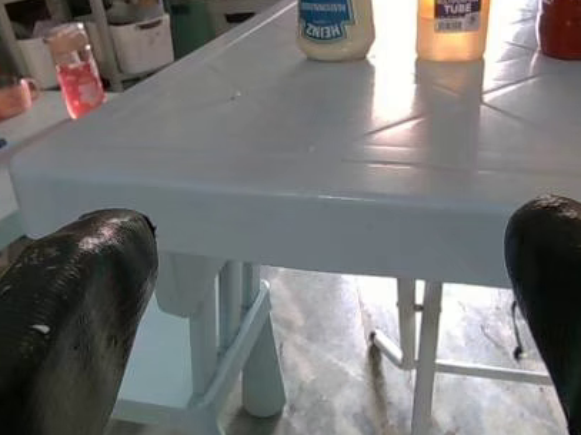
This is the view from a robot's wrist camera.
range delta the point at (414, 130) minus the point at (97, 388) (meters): 0.234
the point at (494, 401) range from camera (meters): 1.048
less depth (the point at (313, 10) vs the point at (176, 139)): point at (176, 139)
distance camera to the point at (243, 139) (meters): 0.322
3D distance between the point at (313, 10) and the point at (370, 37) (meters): 0.049
